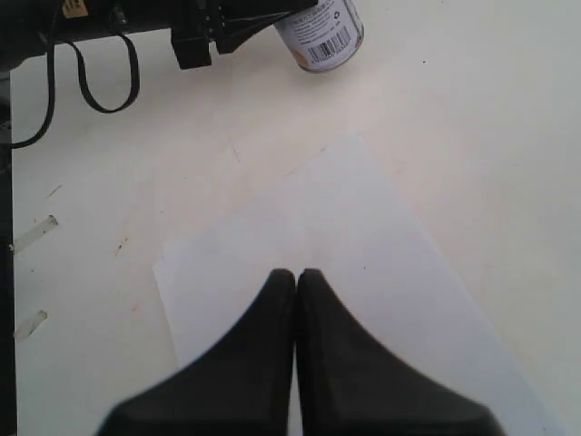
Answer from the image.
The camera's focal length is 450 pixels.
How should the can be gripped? Hold it around its sides with gentle, even pressure so it isn't dented.
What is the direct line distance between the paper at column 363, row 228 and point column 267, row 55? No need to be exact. Roughly 0.25 meters.
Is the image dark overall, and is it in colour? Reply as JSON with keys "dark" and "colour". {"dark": false, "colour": true}
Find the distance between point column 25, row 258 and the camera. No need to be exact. Roughly 0.51 meters.
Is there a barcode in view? Yes, on the can.
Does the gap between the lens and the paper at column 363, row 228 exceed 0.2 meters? Yes.
